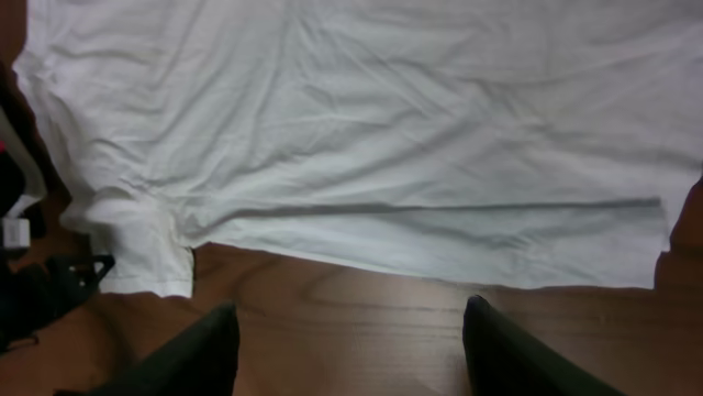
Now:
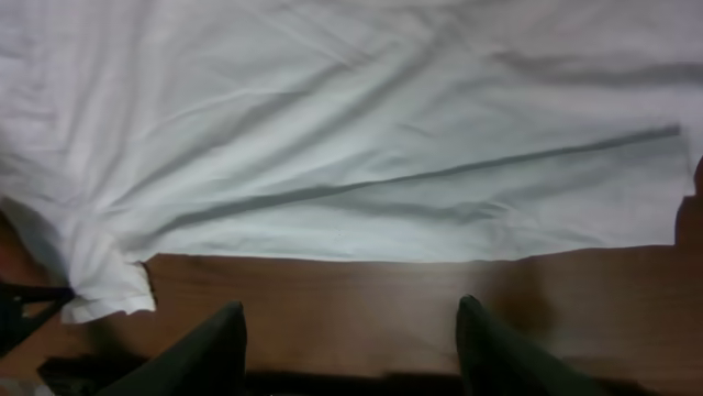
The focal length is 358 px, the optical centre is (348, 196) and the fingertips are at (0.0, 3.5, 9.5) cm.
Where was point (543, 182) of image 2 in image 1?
[559, 226]
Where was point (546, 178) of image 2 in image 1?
[562, 224]
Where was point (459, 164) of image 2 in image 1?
[494, 203]
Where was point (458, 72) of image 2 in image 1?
[505, 132]
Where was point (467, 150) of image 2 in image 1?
[501, 193]
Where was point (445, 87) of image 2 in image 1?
[494, 142]
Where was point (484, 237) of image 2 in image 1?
[508, 265]
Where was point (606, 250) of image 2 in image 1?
[599, 289]
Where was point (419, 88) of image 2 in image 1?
[474, 139]
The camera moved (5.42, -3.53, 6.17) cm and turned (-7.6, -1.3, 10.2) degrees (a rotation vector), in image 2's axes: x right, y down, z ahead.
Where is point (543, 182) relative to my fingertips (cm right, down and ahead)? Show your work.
Match in image 1: (559, 226)
Lens distortion: small
Corrected for the turn = (559, 226) rotated by (7.6, 1.3, -10.2) degrees = (569, 139)
Parallax in y = 139 - 182 = -43 px
Pixels from centre = 139 - 196 = -57 px
Depth = (focal length * move down - pixels from centre * move ahead) / parallax = (358 * (-3.53) - (-57) * 6.17) / (-43) = (-1263.74 - (-351.69)) / (-43) = -912.05 / (-43) = 21.2 cm
Right of the camera = (x - centre x) * depth / focal length = (543 - 348) * 21.2 / 358 = 11.5 cm
Down from the camera = (y - centre y) * depth / focal length = (182 - 196) * 21.2 / 358 = -0.8 cm
From the fingertips = (right, down, depth) - fingertips = (11.5, -0.8, 21.2) - (0.0, 3.5, 9.5) = (11.5, -4.3, 11.7) cm
Is that point where the fingertips would close? no
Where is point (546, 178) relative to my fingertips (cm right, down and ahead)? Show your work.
Match in image 1: (562, 224)
Lens distortion: small
Corrected for the turn = (562, 224) rotated by (7.6, 1.3, -10.2) degrees = (572, 137)
Parallax in y = 137 - 178 = -41 px
Pixels from centre = 137 - 196 = -59 px
Depth = (focal length * move down - pixels from centre * move ahead) / parallax = (358 * (-3.53) - (-59) * 6.17) / (-41) = (-1263.74 - (-364.03)) / (-41) = -899.71 / (-41) = 21.9 cm
Right of the camera = (x - centre x) * depth / focal length = (546 - 348) * 21.9 / 358 = 12.1 cm
Down from the camera = (y - centre y) * depth / focal length = (178 - 196) * 21.9 / 358 = -1.1 cm
From the fingertips = (right, down, depth) - fingertips = (12.1, -1.1, 21.9) - (0.0, 3.5, 9.5) = (12.1, -4.6, 12.4) cm
Is that point where the fingertips would close? no
